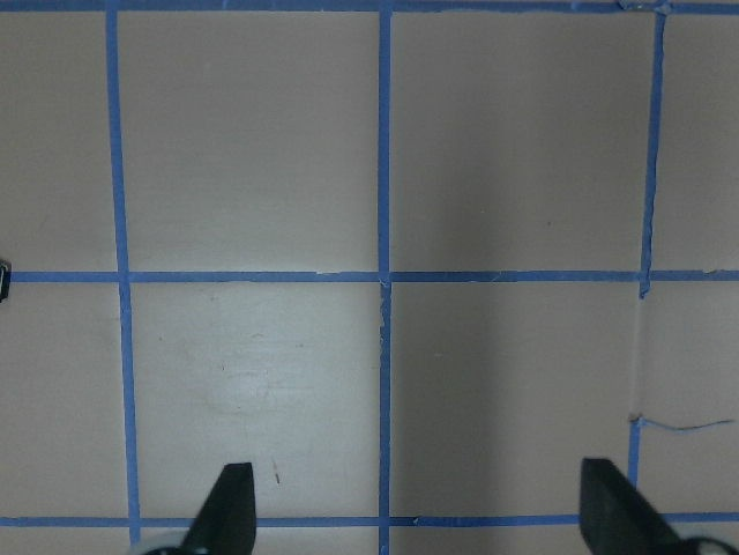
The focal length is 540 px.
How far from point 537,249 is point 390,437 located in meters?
0.23

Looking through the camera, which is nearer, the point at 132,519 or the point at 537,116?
the point at 537,116

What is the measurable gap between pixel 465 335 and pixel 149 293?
296 millimetres

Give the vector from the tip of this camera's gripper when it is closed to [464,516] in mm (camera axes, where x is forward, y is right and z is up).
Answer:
(362, 77, -173)

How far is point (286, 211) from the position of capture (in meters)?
0.49

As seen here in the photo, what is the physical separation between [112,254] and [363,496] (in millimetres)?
328

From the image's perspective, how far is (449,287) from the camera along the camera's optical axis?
497mm

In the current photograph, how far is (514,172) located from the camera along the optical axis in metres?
0.49

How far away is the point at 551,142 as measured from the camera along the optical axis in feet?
1.59

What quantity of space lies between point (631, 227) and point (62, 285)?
52.6cm

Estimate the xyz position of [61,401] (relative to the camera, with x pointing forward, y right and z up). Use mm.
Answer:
(504, -293, -115)

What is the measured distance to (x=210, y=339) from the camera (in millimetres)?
500

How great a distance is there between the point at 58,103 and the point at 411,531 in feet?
1.69

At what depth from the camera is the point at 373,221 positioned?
0.49m

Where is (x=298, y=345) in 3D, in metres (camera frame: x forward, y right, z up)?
(0.502, -0.069, -0.061)

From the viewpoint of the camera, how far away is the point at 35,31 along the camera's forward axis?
468mm

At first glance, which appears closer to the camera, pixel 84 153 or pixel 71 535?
pixel 84 153

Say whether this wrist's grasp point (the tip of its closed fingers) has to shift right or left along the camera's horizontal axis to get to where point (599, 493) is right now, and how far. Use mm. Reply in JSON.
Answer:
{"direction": "right", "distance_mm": 44}

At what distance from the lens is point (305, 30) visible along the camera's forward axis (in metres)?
0.47

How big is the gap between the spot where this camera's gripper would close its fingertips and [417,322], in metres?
0.34

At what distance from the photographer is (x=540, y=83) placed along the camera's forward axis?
0.48 meters

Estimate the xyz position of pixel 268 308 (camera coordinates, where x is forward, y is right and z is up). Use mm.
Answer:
(498, -97, -26)

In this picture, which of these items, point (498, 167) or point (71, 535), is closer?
point (498, 167)

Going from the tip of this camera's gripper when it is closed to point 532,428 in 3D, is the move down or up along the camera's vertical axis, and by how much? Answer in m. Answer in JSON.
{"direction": "down", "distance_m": 0.085}
